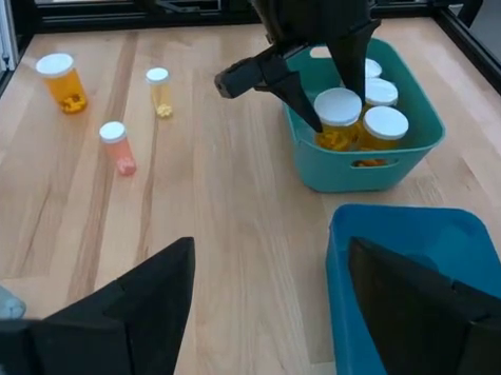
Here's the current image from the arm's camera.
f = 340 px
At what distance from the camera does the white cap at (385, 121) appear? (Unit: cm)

35.0cm

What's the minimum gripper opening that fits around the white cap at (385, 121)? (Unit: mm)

45mm

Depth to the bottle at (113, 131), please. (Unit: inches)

13.9in

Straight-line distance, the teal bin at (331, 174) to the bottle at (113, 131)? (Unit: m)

0.229m

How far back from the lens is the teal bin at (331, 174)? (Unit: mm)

344mm

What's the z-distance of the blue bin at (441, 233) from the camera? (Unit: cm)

30.7cm

